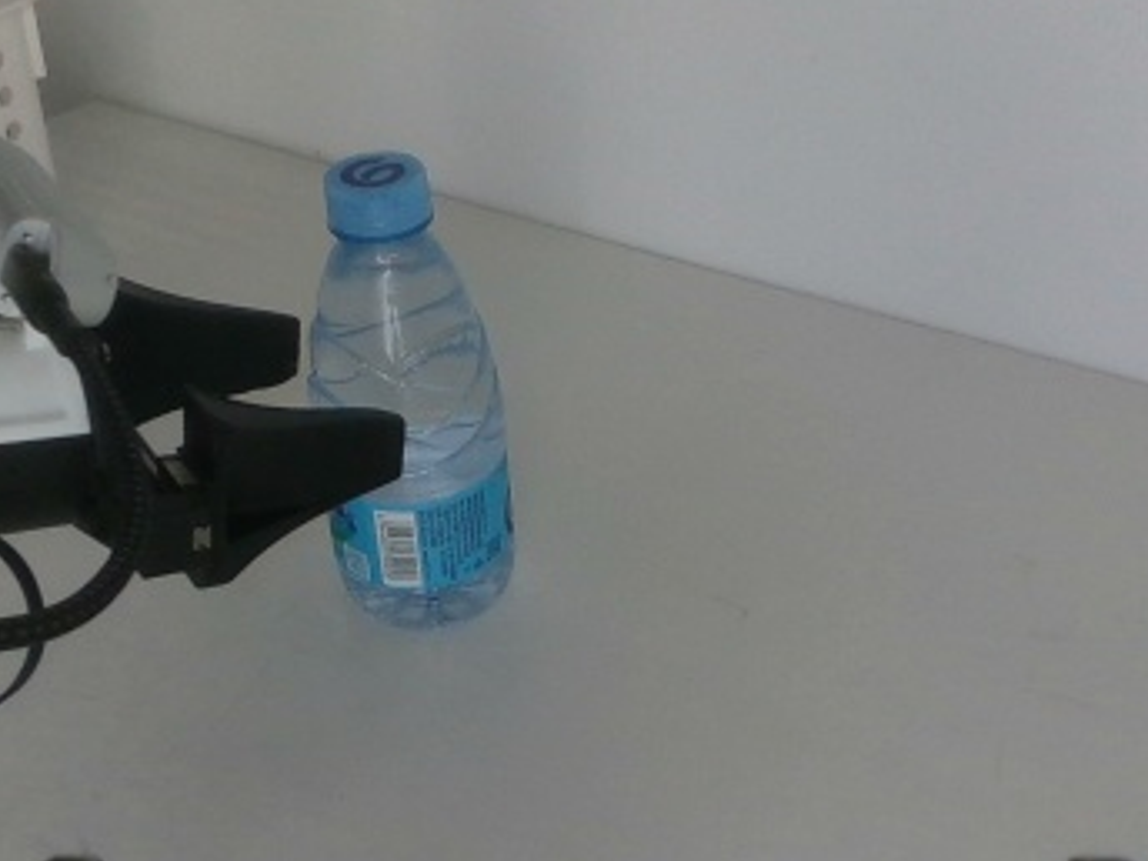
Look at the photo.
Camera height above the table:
370 mm
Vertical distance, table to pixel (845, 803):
0 mm
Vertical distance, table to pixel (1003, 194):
71 mm
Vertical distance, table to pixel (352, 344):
118 mm
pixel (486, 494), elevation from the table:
59 mm
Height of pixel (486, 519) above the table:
48 mm
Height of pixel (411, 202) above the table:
163 mm
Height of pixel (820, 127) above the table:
83 mm
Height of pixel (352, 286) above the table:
136 mm
